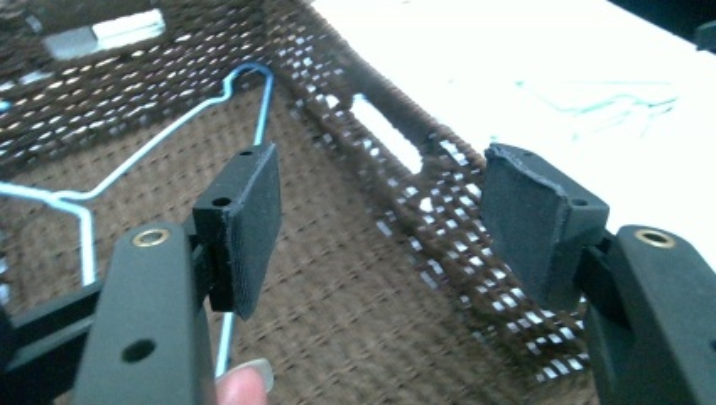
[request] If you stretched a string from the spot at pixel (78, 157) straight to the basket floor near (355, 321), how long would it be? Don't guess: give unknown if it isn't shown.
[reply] 27 centimeters.
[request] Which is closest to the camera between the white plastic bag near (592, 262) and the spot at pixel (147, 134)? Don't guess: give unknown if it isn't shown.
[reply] unknown
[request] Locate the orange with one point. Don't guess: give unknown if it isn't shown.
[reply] unknown
